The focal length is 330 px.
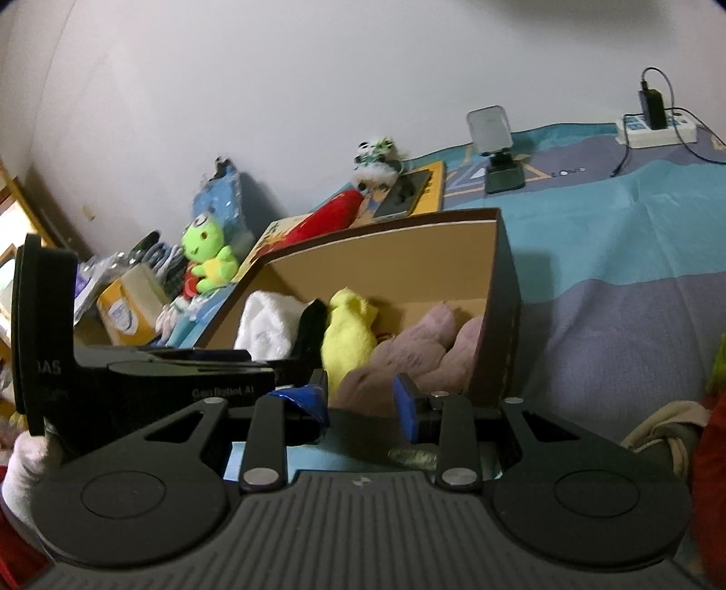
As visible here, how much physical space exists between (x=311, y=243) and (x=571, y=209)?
1.123 feet

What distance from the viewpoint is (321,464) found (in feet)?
0.950

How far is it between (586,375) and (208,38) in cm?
92.6

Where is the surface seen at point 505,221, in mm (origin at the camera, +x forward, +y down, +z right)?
(431, -101, 195)

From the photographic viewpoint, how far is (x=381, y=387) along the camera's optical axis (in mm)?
238

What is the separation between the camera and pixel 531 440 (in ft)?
0.212

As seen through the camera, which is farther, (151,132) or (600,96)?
(151,132)

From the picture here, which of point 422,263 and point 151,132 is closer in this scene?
point 422,263

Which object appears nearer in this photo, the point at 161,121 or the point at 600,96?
the point at 600,96

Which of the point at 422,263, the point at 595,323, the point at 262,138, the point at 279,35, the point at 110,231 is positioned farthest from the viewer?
the point at 110,231

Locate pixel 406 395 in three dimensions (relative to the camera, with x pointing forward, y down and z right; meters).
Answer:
(0.106, 0.033, 0.014)

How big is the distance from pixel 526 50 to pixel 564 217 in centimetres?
34.1

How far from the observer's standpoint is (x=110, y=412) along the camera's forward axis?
0.376 ft

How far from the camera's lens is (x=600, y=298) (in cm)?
26.8

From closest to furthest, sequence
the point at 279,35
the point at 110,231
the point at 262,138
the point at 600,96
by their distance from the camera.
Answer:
1. the point at 600,96
2. the point at 279,35
3. the point at 262,138
4. the point at 110,231

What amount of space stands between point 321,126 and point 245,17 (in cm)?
32.8

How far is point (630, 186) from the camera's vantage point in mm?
337

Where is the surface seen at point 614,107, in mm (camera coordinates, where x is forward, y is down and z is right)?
(433, -353, 472)

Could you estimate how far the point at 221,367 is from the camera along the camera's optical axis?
0.513ft

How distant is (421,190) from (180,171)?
75.6cm

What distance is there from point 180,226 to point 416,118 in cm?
89.0

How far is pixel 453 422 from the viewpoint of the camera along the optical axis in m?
0.077

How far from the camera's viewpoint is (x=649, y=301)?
0.237 metres
